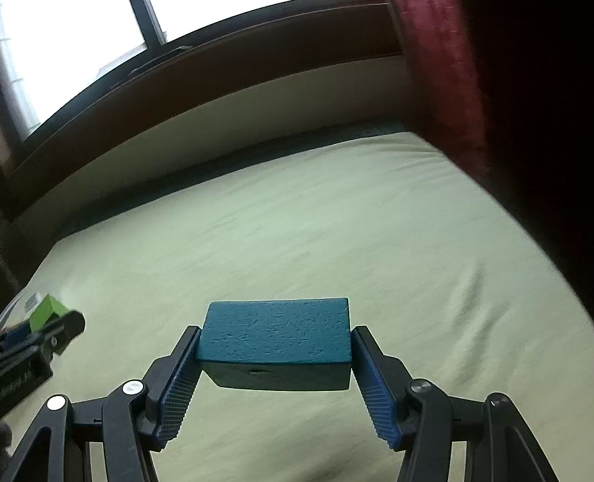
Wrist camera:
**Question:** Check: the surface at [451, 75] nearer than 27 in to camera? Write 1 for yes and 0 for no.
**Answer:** 1

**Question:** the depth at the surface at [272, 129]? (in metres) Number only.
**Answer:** 0.521

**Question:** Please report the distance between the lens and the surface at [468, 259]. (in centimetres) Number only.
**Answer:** 20.3

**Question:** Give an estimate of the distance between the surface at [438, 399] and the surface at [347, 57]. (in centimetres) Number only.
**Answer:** 53.3

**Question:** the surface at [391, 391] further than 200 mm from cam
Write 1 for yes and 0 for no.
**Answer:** 0

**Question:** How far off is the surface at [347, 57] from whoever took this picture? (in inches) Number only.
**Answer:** 17.2

